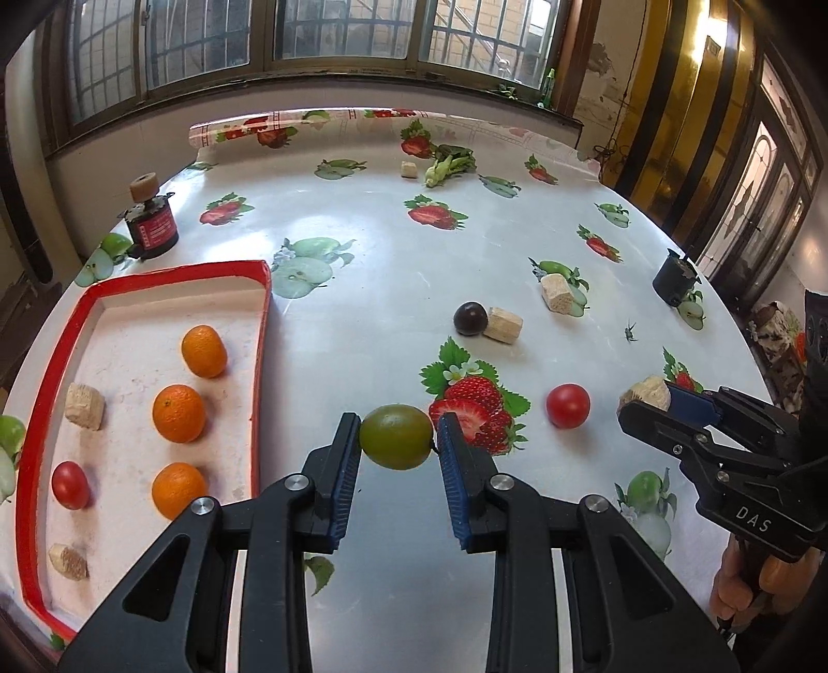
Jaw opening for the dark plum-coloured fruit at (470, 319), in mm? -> roughly 26 millimetres
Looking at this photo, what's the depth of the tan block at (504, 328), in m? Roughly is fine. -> I'd estimate 0.23 metres.
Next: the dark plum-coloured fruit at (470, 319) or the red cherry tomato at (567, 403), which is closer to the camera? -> The red cherry tomato is nearer.
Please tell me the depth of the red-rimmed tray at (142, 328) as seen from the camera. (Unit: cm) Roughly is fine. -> Close to 21 centimetres.
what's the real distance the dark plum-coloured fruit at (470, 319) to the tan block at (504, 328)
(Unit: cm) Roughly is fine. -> Close to 3 centimetres.
